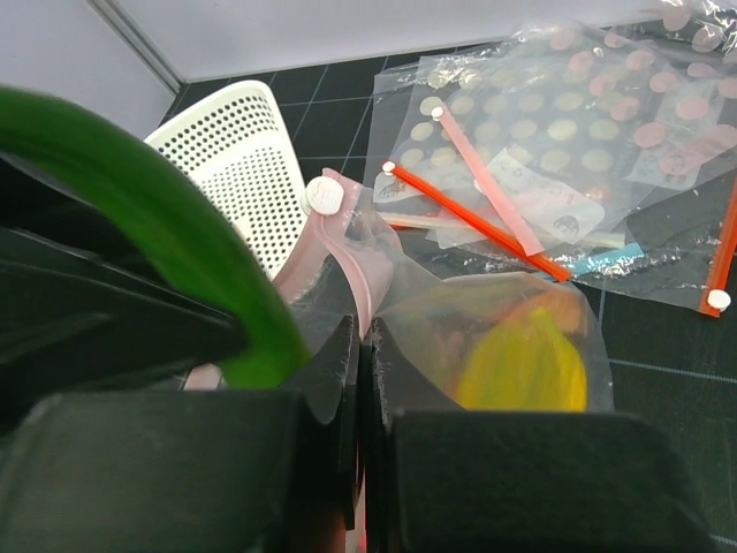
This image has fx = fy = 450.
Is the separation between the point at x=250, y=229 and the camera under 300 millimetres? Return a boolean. false
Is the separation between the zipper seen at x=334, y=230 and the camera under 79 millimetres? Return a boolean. false
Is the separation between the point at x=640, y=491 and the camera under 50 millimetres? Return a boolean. true
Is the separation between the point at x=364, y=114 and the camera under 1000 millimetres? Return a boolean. true
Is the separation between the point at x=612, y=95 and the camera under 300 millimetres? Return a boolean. false
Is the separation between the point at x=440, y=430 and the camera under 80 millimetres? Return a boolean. true
